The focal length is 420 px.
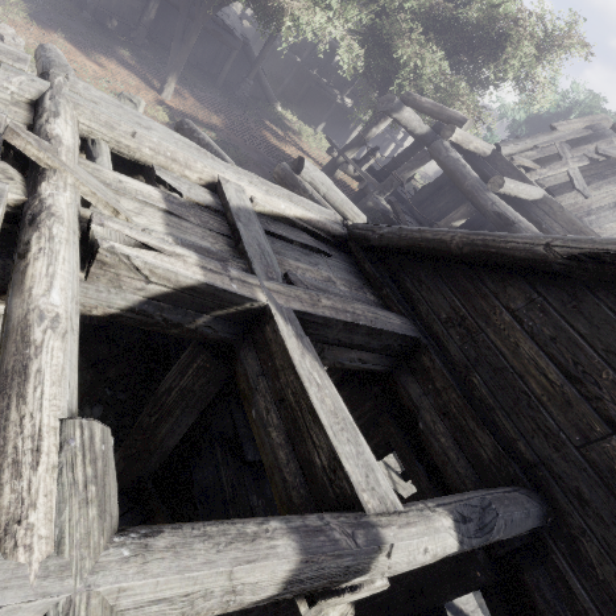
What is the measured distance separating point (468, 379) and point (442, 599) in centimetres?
249

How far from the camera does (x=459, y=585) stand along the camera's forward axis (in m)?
4.68

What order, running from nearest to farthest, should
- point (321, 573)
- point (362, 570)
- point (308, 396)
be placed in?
point (321, 573), point (362, 570), point (308, 396)

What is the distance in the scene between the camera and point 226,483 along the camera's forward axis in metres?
5.81

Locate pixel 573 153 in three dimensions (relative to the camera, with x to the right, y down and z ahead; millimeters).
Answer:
(8539, -5018, 14424)

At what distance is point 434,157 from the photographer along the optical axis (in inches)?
487

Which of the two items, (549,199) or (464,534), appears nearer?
(464,534)

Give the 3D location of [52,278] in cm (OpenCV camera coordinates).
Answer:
(-153, -17, 241)

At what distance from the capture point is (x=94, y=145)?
14.1 ft

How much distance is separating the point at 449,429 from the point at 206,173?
4.23 m

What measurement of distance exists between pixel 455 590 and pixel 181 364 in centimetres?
387

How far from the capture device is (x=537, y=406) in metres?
4.58

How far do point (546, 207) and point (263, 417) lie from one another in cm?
1198

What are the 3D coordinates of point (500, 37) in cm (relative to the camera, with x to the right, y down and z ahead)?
(756, -1074, 1739)

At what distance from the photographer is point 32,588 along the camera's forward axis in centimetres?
144

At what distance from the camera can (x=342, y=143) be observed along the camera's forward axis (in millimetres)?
28945

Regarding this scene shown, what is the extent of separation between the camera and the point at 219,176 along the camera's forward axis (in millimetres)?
5231

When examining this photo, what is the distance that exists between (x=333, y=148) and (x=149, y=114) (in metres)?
6.53

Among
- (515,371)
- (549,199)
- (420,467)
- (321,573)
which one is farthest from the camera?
(549,199)

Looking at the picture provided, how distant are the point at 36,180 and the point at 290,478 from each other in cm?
299

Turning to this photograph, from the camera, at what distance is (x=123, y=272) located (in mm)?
3207

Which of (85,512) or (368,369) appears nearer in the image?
(85,512)

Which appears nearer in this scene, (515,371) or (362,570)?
(362,570)
